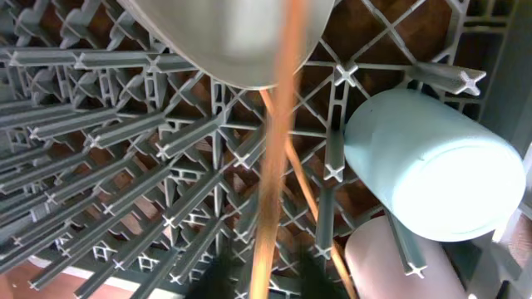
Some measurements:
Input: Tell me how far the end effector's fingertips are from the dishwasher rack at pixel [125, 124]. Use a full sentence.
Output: From the fingertips, the distance to the dishwasher rack at pixel [125, 124] comes to 16.1 centimeters.
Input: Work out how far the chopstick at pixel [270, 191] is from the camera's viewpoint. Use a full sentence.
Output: In this image, the depth of the chopstick at pixel [270, 191] is roughly 9.6 centimeters.
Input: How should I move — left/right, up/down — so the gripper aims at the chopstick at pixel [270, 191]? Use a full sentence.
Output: Before approaching the chopstick at pixel [270, 191], the arm must first move 0.2 centimeters right and 1.7 centimeters up.
